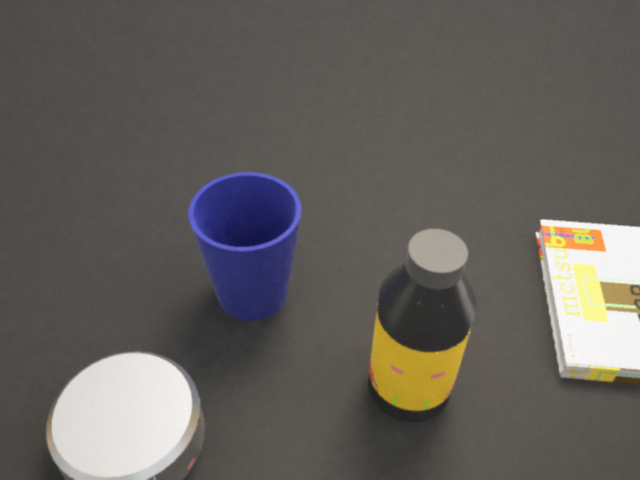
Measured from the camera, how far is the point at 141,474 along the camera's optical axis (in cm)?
35.8

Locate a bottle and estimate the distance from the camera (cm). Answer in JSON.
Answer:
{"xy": [421, 328], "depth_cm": 35.2}

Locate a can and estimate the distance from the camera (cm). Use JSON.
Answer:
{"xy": [127, 420], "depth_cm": 37.8}

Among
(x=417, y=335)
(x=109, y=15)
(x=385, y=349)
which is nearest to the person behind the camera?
(x=417, y=335)

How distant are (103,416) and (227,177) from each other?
0.545ft

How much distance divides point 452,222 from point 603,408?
7.07 inches

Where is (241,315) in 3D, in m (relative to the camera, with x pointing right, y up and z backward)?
(-0.054, -0.052, -0.464)

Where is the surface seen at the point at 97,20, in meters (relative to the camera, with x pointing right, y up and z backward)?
(-0.244, 0.241, -0.743)

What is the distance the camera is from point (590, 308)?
0.46 m

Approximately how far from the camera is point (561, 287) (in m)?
0.47

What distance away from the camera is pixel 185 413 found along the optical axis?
0.38 metres

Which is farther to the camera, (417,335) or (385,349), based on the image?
(385,349)

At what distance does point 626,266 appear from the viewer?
0.49m

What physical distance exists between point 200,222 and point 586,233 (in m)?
0.29

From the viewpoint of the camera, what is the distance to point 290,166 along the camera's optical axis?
58.2cm

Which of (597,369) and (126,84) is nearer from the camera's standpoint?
(597,369)

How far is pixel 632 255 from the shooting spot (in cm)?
49.7

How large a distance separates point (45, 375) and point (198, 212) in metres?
0.14

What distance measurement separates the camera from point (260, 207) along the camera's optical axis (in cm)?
46.3
